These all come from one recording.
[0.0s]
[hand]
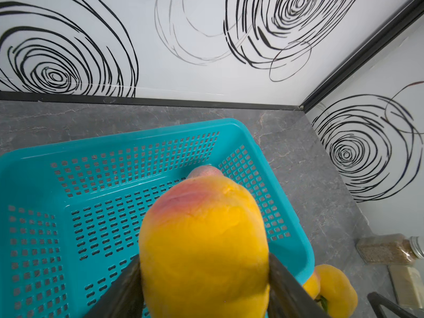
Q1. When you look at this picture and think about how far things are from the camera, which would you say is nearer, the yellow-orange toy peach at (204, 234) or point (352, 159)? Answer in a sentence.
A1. The yellow-orange toy peach at (204, 234) is nearer the lens.

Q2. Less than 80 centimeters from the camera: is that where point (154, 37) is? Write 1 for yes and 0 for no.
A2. 1

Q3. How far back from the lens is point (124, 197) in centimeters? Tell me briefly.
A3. 29.5 centimeters, roughly.

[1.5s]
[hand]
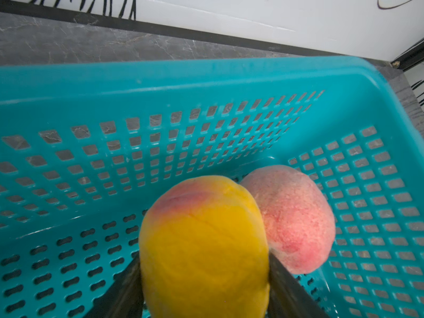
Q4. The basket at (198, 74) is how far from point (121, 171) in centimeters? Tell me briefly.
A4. Roughly 7.3 centimeters.

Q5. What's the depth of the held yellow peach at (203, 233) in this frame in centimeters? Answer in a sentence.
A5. It's about 7.3 centimeters away.

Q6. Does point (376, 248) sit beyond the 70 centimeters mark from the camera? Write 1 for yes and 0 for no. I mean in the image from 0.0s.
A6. 0

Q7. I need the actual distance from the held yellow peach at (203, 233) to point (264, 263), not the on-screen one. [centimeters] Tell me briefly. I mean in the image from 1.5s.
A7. About 3.1 centimeters.

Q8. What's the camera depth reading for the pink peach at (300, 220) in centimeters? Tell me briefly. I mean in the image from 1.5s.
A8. 12.1 centimeters from the camera.

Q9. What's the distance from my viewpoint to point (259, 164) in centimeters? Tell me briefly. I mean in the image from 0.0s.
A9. About 31.9 centimeters from the camera.

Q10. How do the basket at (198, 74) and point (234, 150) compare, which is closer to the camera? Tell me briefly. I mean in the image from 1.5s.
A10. Closer: the basket at (198, 74)

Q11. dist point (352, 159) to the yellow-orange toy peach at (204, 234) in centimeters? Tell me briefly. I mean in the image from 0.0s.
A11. approx 70.6 centimeters

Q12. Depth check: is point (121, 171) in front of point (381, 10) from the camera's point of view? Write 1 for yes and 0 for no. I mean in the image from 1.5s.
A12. 1

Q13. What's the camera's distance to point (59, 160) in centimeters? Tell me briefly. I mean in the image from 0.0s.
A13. Roughly 20.2 centimeters from the viewpoint.

